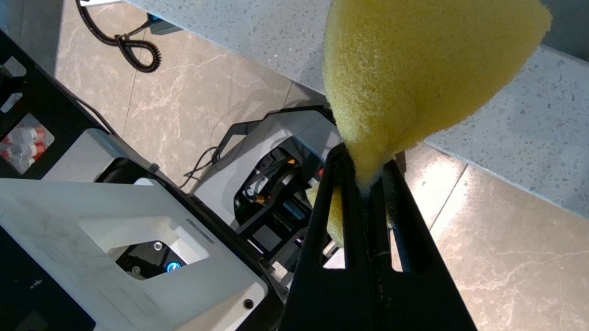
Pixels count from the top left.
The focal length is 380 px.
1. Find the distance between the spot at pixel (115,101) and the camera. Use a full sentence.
The spot at pixel (115,101) has a depth from the camera of 5.6 ft.
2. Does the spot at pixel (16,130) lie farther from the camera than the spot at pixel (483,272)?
nope
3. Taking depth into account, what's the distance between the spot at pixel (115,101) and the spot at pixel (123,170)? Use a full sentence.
From the spot at pixel (115,101) to the spot at pixel (123,170) it is 4.5 ft.
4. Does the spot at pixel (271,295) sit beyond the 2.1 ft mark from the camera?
nope
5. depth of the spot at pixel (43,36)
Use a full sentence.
Relative to the camera, the spot at pixel (43,36) sits at a depth of 5.8 ft.
